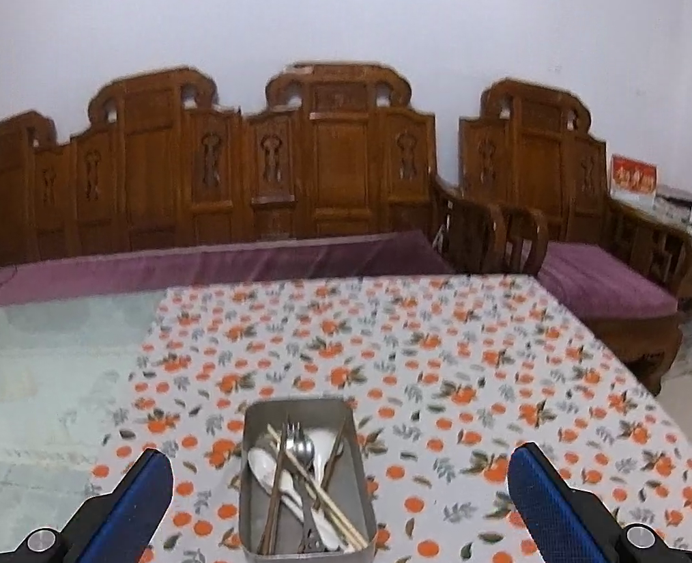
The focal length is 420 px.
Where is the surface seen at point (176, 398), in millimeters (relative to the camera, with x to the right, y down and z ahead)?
(-240, 160, 540)

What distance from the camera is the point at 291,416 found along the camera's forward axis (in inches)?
18.87

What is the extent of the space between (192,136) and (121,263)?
0.520 metres

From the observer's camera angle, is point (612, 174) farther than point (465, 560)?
Yes

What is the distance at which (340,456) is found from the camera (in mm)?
453

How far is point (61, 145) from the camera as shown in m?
1.341

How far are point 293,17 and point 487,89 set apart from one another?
2.549ft

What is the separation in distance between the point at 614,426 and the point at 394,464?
33.3 cm

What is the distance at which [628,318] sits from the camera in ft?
3.483

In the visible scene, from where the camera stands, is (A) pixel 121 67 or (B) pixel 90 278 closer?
(B) pixel 90 278

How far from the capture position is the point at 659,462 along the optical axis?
41.2cm

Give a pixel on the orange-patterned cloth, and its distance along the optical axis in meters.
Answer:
[478,400], 0.550 meters

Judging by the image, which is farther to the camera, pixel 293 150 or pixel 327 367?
pixel 293 150

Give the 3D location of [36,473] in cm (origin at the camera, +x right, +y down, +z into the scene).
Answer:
(-40.4, 23.3, 39.1)

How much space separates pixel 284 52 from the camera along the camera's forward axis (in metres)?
1.373

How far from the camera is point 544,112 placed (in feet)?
4.872

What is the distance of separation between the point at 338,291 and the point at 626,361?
100.6 centimetres

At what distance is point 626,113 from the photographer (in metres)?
1.507
